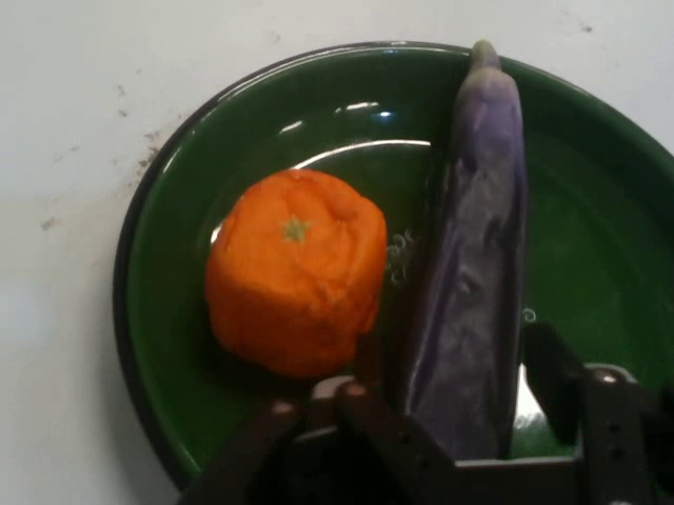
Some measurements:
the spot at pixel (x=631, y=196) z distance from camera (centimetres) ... 27.3
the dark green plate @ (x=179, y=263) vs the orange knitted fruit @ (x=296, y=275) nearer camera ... orange knitted fruit
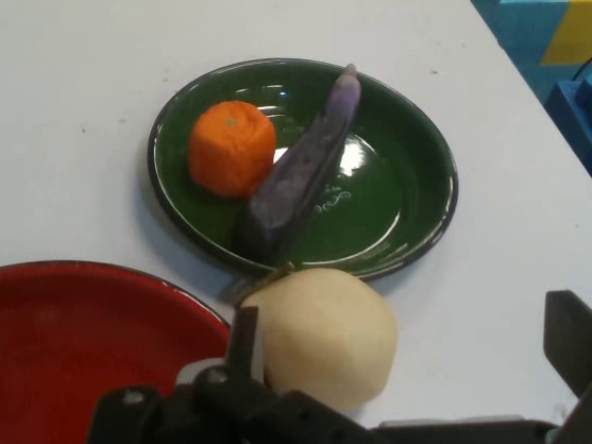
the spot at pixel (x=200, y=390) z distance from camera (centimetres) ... 12.3
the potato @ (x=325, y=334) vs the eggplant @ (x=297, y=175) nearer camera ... potato
